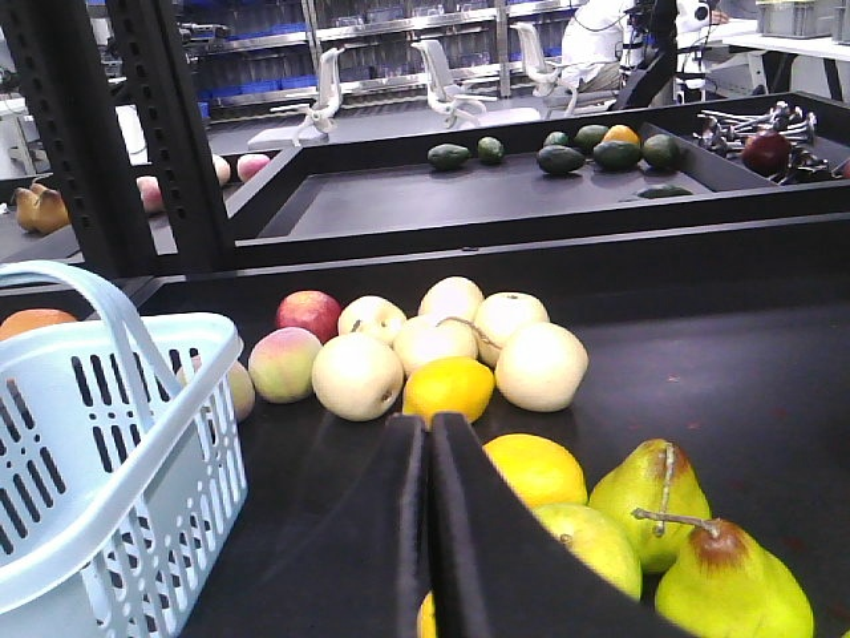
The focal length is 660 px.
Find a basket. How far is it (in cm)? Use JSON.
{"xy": [122, 472], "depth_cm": 33.3}
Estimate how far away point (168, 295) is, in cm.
84.0
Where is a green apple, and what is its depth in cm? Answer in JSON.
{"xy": [598, 541], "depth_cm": 36.7}
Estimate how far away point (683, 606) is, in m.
0.345
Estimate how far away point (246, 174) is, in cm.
153.1
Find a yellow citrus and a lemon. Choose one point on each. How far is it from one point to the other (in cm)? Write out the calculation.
Yellow citrus: pixel (618, 132), depth ≈ 135.0 cm
Lemon: pixel (453, 384), depth ≈ 57.0 cm
Offset across the image ≈ 56.0 cm
Depth offset = 135.0 - 57.0 = 78.0 cm
Straight-line distance = sqrt(offset across the image^2 + depth offset^2) = sqrt(56.0^2 + 78.0^2) = 96.0 cm
